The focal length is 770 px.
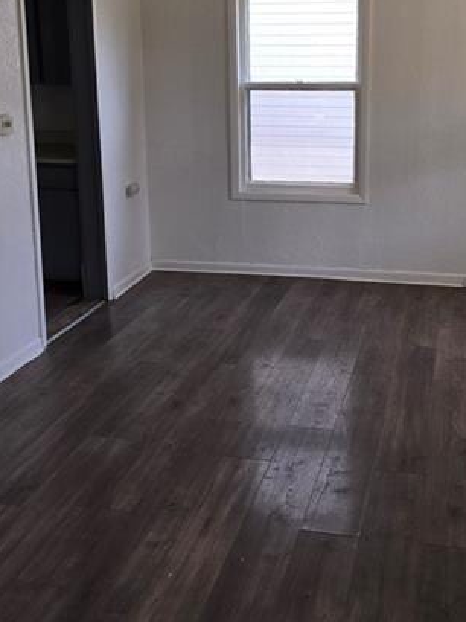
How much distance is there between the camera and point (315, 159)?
5.14m

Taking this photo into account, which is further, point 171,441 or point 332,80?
point 332,80

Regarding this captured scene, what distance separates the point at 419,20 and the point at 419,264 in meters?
1.59

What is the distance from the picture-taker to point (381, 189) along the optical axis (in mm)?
4996

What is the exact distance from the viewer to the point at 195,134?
5.25 metres

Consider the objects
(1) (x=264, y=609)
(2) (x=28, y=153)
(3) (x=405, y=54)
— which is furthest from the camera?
(3) (x=405, y=54)

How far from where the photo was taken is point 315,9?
15.9 feet

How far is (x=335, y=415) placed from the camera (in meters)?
3.36

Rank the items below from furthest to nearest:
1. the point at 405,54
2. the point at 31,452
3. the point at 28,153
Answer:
the point at 405,54 > the point at 28,153 > the point at 31,452

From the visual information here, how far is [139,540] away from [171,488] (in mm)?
310

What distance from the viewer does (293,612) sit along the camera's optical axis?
2.24 metres

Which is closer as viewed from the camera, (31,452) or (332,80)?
(31,452)

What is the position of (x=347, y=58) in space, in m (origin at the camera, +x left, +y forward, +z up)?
(-0.75, 4.84, 1.65)

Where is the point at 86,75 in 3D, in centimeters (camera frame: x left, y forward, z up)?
(87, 455, 140)

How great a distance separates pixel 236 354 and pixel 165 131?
6.46ft

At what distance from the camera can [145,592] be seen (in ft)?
7.72

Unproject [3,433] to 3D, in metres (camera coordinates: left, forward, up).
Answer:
(0.94, 3.38, -0.50)

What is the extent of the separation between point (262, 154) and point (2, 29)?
2.11 m

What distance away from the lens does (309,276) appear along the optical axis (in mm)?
5330

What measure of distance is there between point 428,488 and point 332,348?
4.62 feet

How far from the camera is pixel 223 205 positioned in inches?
211

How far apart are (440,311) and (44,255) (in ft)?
8.39

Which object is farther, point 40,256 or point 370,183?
point 370,183
